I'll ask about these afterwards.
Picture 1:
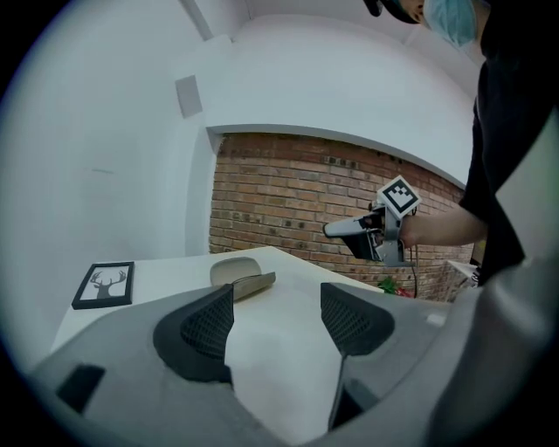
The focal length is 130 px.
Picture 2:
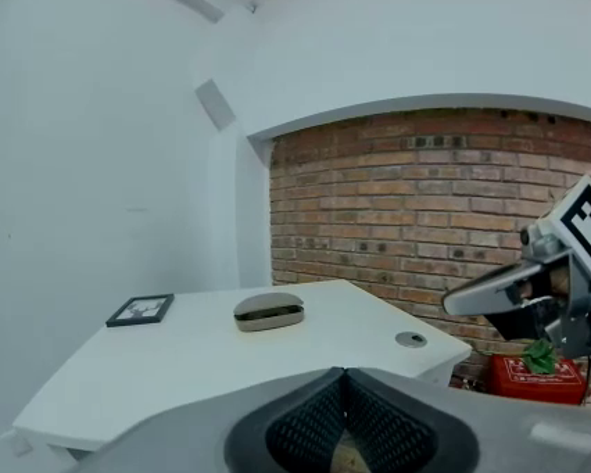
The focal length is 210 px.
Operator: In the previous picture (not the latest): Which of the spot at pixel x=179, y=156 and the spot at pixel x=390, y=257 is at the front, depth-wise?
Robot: spot at pixel x=390, y=257
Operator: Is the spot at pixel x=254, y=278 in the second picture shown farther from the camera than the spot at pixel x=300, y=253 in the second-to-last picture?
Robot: Yes
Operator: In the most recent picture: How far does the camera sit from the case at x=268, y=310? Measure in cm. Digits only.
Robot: 46.2
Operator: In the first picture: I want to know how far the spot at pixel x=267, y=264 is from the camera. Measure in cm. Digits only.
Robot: 52.3
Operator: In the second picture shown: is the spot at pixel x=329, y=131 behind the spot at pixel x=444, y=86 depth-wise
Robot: Yes
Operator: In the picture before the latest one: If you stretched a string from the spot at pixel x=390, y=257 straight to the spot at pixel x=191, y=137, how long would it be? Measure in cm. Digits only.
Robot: 94.0
